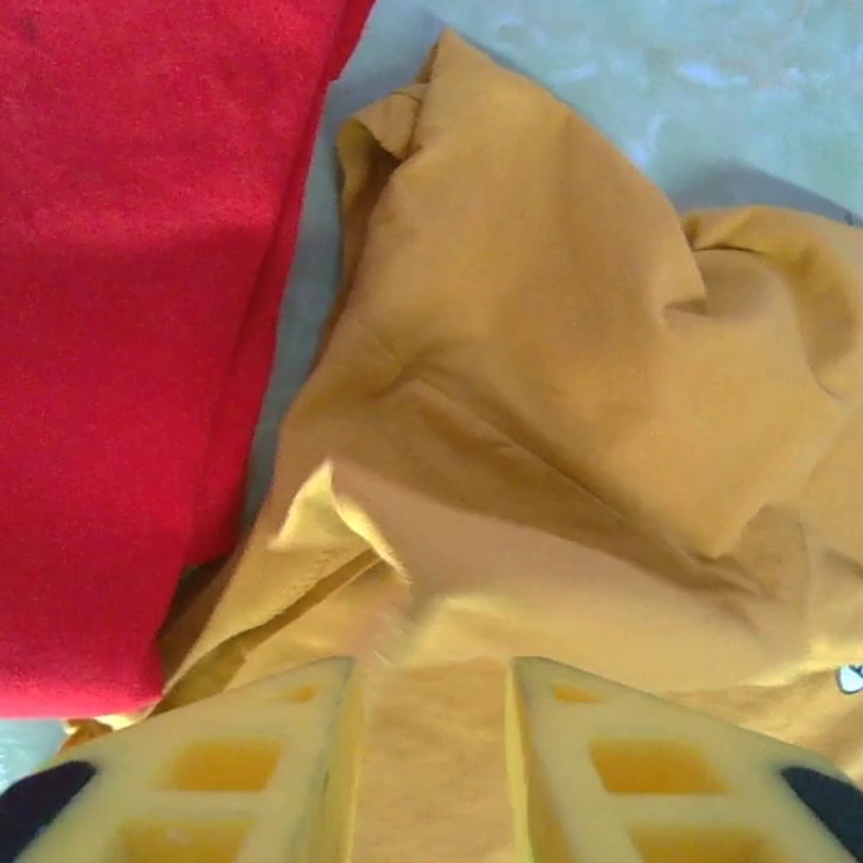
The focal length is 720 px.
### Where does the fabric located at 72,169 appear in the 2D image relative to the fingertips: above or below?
The fabric located at 72,169 appears above the fingertips in the 2D image.

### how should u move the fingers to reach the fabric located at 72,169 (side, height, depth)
Shift 7.9 cm left, 4.5 cm up and 9.1 cm forward.

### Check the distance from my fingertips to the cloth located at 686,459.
Distance is 15.4 cm.

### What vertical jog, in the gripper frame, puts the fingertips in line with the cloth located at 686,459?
For the arm to point straight at the cloth located at 686,459, its up/down shift in the end effector's frame is 4.7 cm down.

